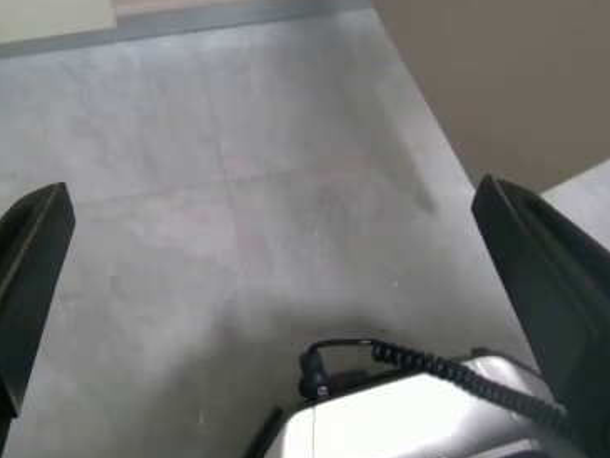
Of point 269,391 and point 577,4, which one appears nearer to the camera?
point 577,4

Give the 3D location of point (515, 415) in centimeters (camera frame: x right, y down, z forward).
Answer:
(20.9, 18.7, 57.6)

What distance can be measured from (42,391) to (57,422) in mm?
43

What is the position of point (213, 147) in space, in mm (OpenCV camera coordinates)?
(-137, -120, 795)

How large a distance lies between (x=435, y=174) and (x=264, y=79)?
11.83 inches

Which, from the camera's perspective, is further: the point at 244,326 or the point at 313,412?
the point at 244,326

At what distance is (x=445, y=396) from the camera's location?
0.559m

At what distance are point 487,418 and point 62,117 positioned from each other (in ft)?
2.172

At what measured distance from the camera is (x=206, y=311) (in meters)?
0.737

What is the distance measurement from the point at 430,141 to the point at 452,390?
0.434 meters

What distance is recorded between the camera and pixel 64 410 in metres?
0.676

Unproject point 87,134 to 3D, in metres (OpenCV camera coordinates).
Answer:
(-0.315, -0.137, 0.755)

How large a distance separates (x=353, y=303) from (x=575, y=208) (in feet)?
1.342

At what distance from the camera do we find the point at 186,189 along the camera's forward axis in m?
0.767

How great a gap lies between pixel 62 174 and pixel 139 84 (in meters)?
0.178

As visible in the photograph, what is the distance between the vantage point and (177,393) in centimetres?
71.3

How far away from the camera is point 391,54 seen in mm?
893

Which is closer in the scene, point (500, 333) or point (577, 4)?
point (577, 4)

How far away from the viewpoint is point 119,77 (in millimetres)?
782

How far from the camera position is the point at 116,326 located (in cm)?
70.6

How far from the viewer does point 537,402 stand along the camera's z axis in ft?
1.880
